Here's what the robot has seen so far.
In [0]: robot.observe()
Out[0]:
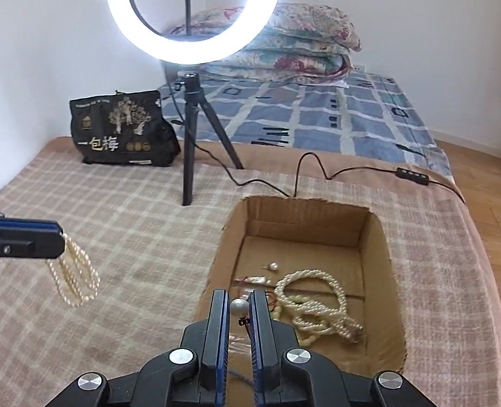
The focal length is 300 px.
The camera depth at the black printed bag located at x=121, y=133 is 529 millimetres.
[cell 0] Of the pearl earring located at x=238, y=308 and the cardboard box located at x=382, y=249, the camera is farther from the cardboard box.
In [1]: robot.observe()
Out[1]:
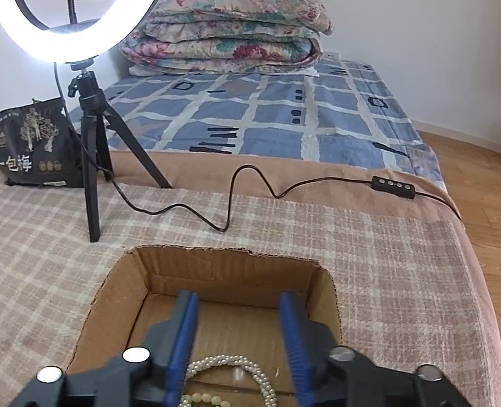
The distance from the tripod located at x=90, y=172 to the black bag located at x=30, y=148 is 192 millimetres.
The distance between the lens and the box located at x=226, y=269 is 237 millimetres.
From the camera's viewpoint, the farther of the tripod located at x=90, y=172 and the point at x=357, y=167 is the point at x=357, y=167.
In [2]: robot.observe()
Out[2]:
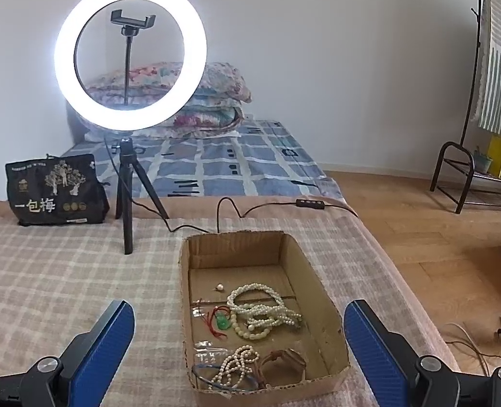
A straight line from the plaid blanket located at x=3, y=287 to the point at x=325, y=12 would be 1848 millimetres long.
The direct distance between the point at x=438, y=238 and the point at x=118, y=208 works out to 1362 millimetres.
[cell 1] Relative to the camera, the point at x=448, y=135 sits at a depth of 1344 millimetres.
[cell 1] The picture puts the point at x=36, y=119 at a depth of 357 millimetres.
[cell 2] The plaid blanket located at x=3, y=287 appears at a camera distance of 355 millimetres.
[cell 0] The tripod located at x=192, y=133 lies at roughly 440 millimetres from the camera.
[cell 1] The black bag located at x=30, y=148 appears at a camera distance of 385 millimetres.
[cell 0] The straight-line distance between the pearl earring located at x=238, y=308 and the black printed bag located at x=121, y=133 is 513 millimetres.
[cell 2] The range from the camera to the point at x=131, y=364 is 293 millimetres.
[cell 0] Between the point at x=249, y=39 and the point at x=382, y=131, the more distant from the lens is the point at x=382, y=131.
